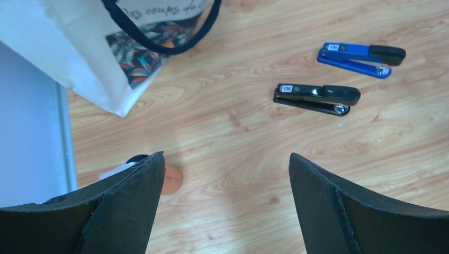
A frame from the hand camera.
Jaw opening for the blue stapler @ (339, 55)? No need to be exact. 6 centimetres
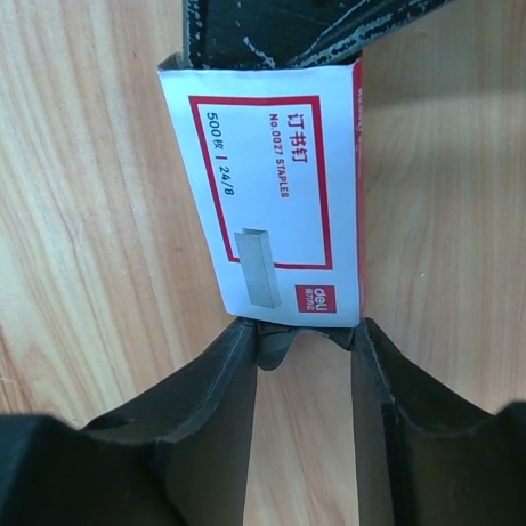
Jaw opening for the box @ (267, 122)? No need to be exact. 4 centimetres
